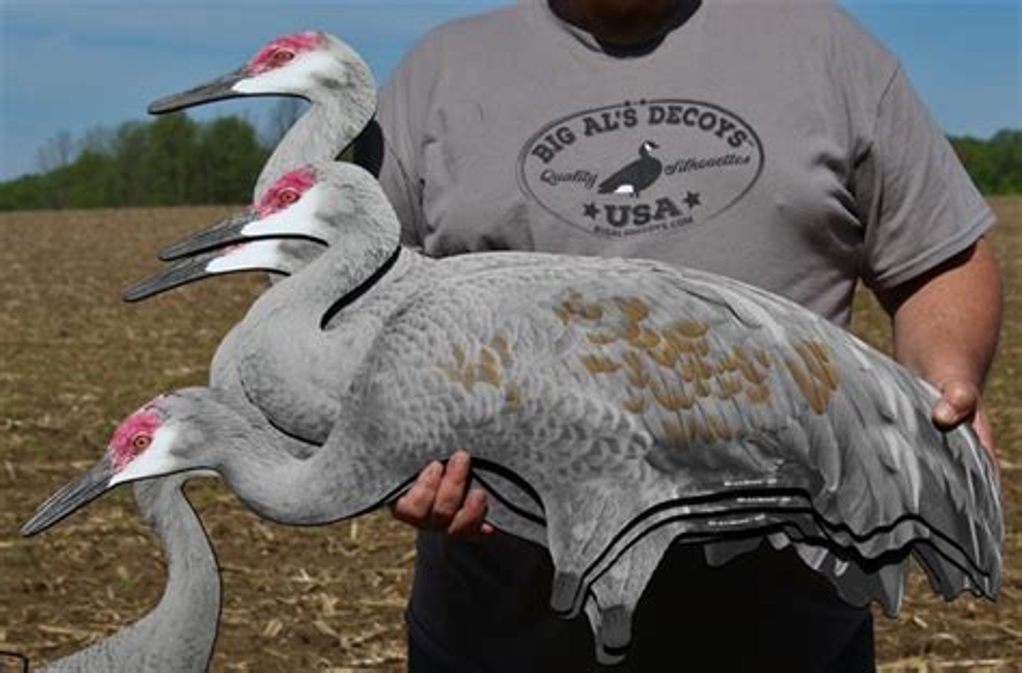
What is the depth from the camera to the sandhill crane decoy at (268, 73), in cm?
265.6
